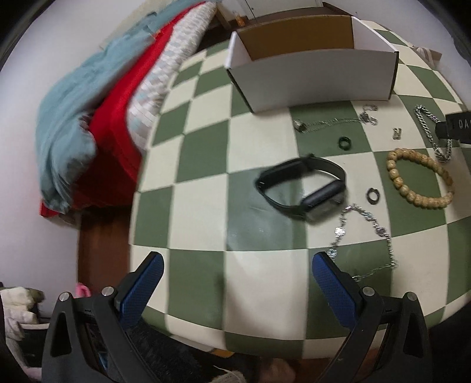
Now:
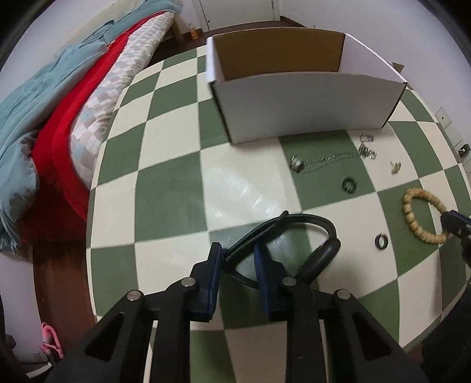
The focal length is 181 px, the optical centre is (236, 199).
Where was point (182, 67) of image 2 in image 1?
[221, 55]
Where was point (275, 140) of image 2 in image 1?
[286, 109]
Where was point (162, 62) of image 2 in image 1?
[205, 51]
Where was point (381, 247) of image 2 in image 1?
[373, 200]
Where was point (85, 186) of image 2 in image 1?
[139, 152]
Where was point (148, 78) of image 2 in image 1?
[193, 65]
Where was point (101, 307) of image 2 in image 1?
[138, 238]
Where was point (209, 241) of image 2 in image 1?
[229, 180]
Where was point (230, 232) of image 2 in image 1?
[242, 174]
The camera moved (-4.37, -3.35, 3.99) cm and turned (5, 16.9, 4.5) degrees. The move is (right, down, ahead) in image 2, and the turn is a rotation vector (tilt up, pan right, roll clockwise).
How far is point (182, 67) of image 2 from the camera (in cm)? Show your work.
Match in image 1: (221, 55)
Lens distortion: too large to triangulate
Depth: about 25.1 cm
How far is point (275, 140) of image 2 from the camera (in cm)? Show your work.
Match in image 1: (286, 109)
Lens distortion: too large to triangulate
Depth: about 16.1 cm
